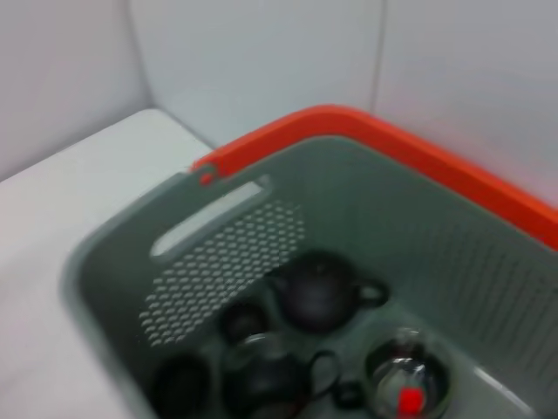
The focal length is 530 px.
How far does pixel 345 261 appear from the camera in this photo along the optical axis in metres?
0.496

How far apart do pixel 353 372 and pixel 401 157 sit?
19.2 centimetres

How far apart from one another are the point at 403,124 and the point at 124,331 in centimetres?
26.0

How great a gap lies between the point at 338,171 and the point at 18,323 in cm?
34.5

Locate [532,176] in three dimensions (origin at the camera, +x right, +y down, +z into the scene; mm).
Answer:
(161, -23, 346)

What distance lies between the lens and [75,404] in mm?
460

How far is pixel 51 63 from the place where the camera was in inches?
24.62

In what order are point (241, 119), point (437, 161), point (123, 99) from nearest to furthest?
point (437, 161) < point (241, 119) < point (123, 99)

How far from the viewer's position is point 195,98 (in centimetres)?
65.5

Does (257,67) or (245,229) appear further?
(257,67)

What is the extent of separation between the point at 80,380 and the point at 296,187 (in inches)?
10.17

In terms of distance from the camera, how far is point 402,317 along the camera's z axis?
0.492m

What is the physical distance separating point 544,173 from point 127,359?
12.39 inches

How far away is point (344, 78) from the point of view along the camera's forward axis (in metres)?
0.431

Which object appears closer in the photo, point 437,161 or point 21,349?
point 437,161

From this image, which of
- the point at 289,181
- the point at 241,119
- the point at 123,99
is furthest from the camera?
the point at 123,99

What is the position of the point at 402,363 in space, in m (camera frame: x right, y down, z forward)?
(0.101, 0.129, 0.455)

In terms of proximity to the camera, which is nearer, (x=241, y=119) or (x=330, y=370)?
(x=330, y=370)

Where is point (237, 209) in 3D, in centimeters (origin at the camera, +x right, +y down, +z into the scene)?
(-3.8, -0.3, 42.5)

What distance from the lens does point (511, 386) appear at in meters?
0.436

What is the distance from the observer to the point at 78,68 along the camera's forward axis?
25.66 inches

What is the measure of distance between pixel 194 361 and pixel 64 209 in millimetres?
277

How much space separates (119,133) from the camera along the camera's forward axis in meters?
0.717
